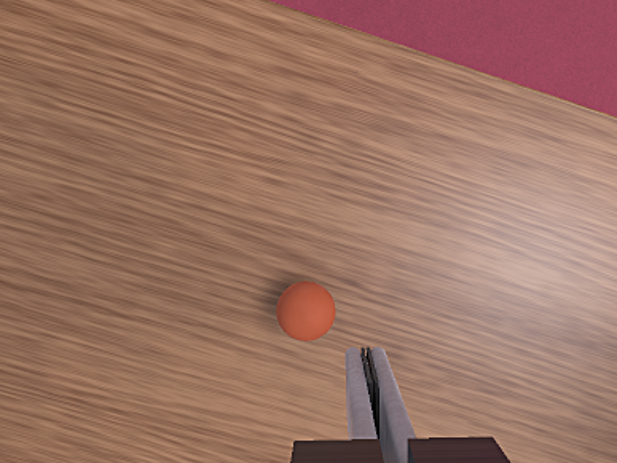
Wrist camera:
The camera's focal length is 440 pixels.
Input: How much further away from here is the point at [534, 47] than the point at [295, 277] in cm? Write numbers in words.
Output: seventy-four centimetres
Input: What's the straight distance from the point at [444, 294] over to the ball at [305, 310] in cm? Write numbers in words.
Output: eleven centimetres
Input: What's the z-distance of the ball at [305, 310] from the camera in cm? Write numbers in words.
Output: twenty-seven centimetres
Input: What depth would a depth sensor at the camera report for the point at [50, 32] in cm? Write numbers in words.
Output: thirty-one centimetres
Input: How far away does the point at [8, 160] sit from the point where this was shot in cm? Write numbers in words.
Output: thirty-two centimetres
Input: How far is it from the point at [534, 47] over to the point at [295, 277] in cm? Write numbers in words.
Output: one hundred five centimetres
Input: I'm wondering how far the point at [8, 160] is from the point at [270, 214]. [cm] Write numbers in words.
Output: eighteen centimetres
